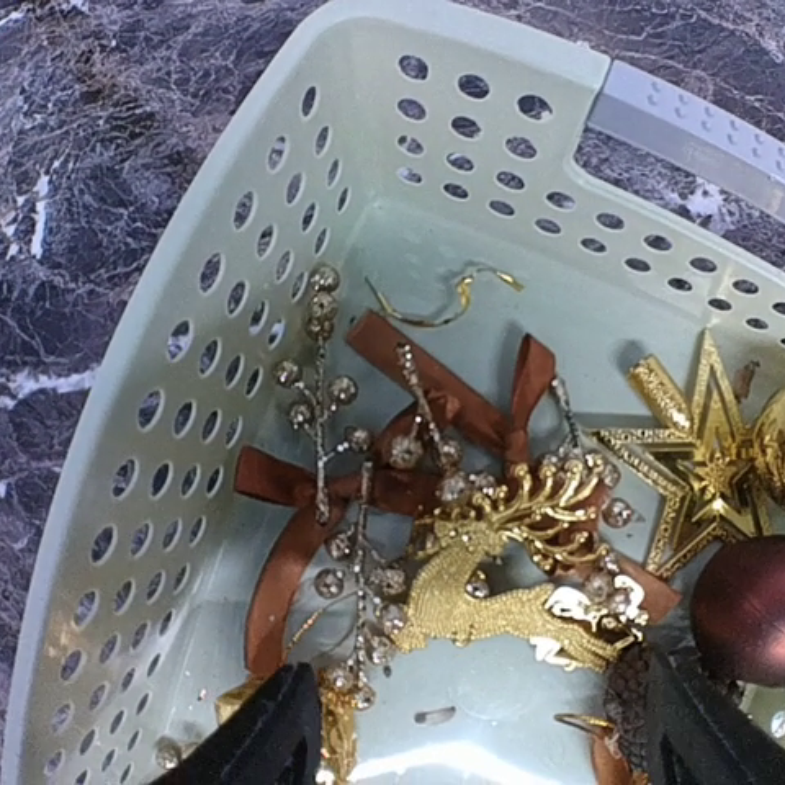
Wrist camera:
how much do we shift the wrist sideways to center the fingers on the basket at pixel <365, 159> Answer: 3.5 centimeters to the left
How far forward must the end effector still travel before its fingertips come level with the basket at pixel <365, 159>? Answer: 11.0 centimeters
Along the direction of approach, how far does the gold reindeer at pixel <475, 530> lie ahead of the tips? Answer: 6.4 centimeters
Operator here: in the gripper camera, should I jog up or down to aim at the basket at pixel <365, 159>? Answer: up
